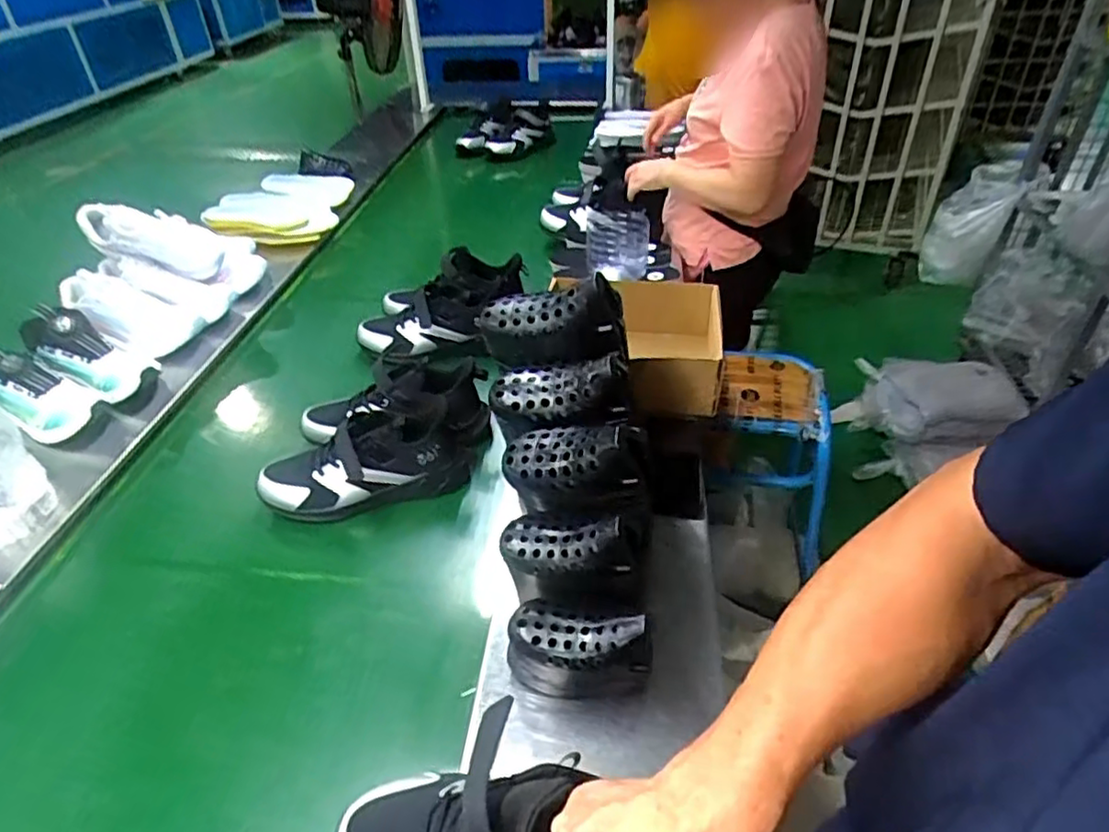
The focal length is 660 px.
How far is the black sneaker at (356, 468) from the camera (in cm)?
86.8
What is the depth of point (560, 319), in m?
0.70
